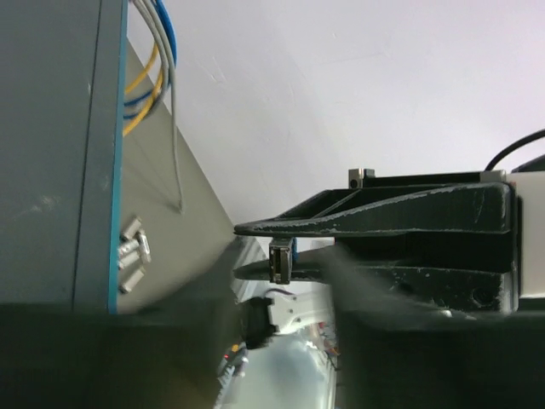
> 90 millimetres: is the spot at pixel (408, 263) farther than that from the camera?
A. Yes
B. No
A
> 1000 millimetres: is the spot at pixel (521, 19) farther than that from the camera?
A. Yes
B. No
B
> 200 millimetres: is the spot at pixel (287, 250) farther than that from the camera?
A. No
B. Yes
A
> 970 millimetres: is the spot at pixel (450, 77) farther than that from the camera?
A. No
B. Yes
A
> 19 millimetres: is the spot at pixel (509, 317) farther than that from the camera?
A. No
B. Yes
B
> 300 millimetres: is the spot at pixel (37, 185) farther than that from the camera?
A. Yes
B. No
B
